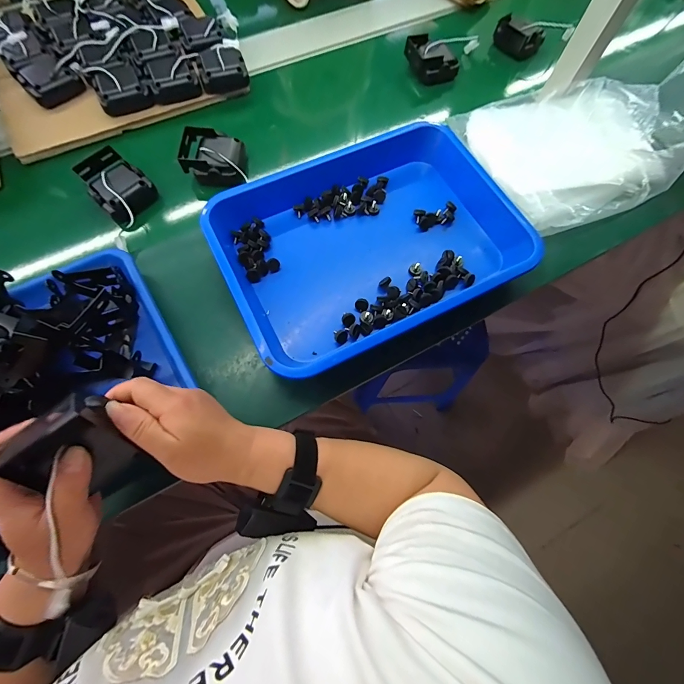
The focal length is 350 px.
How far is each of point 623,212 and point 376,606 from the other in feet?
1.94

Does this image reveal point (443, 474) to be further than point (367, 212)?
No

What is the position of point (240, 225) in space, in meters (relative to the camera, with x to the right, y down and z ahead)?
(-0.133, -0.153, 0.454)

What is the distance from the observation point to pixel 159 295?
1.410 ft

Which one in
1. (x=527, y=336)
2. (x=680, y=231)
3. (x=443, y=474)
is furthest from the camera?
(x=527, y=336)

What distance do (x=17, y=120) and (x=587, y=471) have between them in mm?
1573

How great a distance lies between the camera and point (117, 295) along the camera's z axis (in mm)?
390

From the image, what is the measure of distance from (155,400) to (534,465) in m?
1.24

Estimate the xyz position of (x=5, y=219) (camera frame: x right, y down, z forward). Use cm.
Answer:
(-51.6, -18.8, 53.0)

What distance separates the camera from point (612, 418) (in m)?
0.99

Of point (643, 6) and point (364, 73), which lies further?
point (643, 6)

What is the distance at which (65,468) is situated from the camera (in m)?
0.24

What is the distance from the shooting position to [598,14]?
0.47m

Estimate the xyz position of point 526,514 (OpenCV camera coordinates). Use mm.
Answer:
(601, 559, 1125)

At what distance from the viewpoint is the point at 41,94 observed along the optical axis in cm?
50.6

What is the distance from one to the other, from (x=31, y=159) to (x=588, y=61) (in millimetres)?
838

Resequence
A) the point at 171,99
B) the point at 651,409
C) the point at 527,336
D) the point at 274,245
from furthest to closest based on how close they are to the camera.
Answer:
the point at 527,336 > the point at 651,409 > the point at 171,99 > the point at 274,245

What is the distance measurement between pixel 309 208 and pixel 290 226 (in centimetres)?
3.6

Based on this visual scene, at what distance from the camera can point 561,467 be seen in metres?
1.12

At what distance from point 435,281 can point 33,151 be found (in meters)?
0.60

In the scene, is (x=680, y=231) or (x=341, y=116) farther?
(x=341, y=116)

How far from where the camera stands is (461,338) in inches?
30.51

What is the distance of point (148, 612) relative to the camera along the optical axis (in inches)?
10.82
